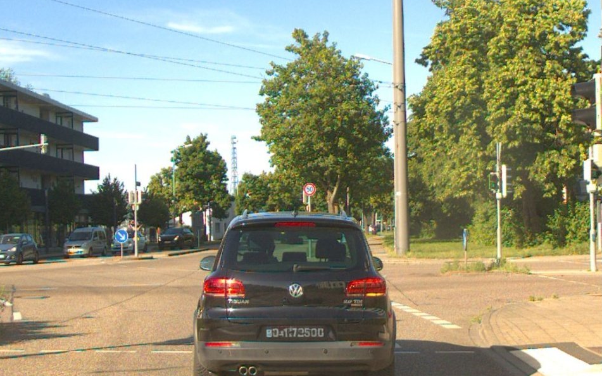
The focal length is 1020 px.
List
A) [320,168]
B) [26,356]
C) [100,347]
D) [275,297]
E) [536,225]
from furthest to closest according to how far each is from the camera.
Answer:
1. [320,168]
2. [536,225]
3. [100,347]
4. [26,356]
5. [275,297]

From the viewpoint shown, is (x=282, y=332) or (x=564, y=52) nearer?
(x=282, y=332)

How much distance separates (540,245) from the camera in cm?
4246

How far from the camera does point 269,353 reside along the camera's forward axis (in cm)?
840

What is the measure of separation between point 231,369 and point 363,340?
116 cm

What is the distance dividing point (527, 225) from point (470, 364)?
32.2 metres

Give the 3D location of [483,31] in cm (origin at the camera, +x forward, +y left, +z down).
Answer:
(4228, -752, -615)

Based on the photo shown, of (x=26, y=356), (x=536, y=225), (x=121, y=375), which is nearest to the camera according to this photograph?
(x=121, y=375)

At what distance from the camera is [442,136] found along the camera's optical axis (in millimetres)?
43097

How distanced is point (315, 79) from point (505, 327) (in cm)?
4553

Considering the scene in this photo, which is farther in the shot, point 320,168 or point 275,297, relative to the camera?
point 320,168

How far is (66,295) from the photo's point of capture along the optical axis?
2310cm

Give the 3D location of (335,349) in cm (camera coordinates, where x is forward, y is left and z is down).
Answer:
(841, -29, 127)

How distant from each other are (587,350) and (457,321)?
173 inches

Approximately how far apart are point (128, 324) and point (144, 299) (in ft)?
18.6

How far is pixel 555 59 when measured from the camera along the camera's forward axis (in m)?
42.2

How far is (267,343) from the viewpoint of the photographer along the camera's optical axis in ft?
27.8

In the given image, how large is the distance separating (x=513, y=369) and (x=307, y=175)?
49384mm

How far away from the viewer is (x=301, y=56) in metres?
61.8

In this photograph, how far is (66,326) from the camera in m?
15.8

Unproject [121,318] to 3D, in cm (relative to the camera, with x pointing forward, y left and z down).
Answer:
(1712, 301, 209)

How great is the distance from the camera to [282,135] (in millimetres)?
58946
